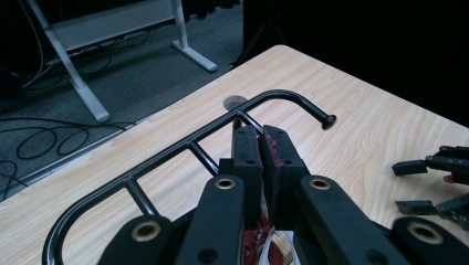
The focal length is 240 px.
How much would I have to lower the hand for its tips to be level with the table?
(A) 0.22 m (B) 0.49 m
(A) 0.22 m
